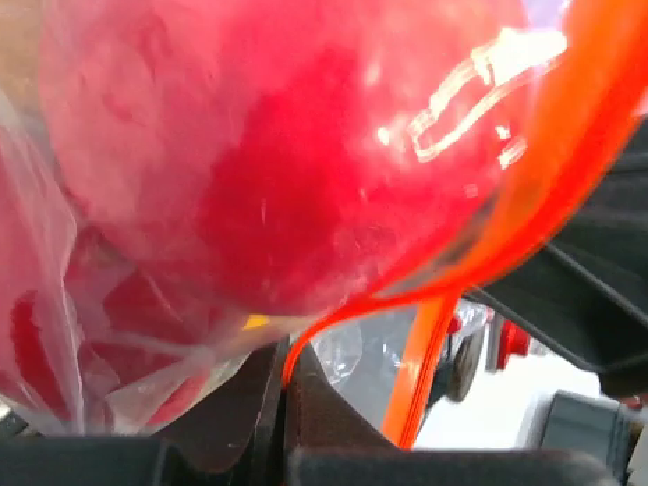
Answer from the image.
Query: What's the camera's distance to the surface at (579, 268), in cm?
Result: 12.7 cm
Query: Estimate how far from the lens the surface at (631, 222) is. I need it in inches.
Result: 4.4 in
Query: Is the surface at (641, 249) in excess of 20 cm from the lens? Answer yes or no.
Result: no
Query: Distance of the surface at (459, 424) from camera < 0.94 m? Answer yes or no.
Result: no
